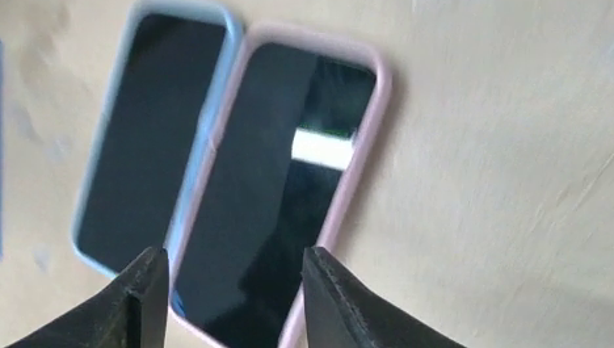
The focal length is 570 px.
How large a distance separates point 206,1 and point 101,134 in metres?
0.09

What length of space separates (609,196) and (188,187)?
7.06 inches

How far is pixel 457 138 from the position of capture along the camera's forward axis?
0.24m

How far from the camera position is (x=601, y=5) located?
0.22m

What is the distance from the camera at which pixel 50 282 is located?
0.34 m

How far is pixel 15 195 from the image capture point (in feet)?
1.19

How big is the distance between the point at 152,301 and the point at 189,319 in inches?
6.69

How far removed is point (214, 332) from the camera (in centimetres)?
26.8

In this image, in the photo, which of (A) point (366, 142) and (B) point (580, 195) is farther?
(A) point (366, 142)

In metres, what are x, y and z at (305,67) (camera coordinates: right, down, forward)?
(-0.002, -0.047, 0.258)

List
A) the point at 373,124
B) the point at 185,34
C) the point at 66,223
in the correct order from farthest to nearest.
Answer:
the point at 66,223, the point at 185,34, the point at 373,124

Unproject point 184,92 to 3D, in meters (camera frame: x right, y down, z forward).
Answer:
(-0.063, -0.041, 0.288)

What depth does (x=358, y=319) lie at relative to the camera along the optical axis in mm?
95

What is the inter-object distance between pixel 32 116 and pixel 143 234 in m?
0.14

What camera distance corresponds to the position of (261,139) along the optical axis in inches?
10.43

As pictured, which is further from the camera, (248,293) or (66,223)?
(66,223)

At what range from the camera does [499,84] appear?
234 mm

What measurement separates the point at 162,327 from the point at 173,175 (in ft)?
0.54

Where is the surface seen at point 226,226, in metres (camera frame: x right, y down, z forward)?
(-0.039, 0.025, 0.270)

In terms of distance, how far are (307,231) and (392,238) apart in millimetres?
36

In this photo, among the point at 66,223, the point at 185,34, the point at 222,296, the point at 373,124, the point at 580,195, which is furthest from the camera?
the point at 66,223

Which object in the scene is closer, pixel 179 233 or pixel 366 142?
pixel 366 142

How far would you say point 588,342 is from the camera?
212 mm
